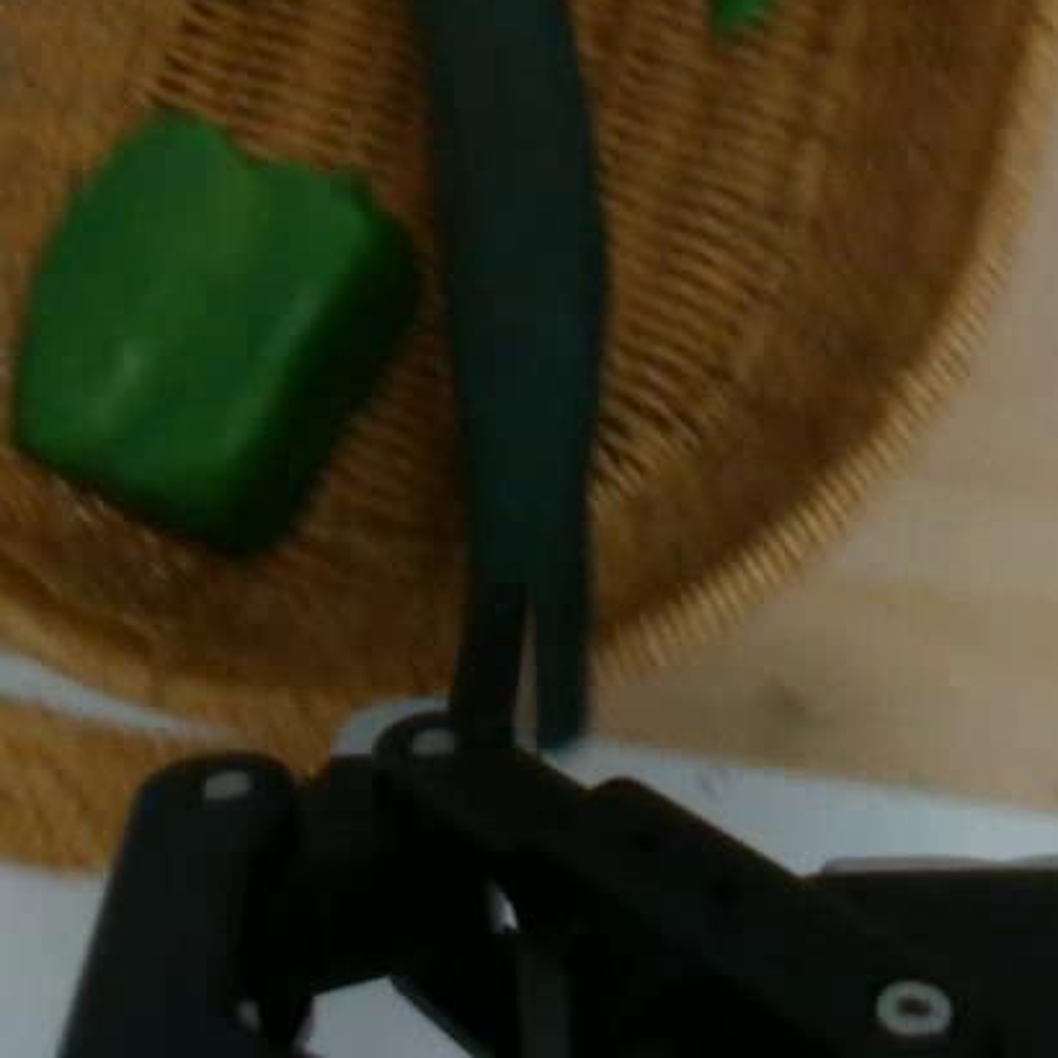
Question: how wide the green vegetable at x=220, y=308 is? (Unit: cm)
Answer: Roughly 7.3 cm.

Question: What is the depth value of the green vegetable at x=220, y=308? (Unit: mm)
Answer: Close to 313 mm.

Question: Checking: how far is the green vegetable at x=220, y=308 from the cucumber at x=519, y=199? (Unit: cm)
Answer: ~6.5 cm

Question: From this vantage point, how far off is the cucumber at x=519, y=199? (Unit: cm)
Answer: Somewhere near 30.3 cm.

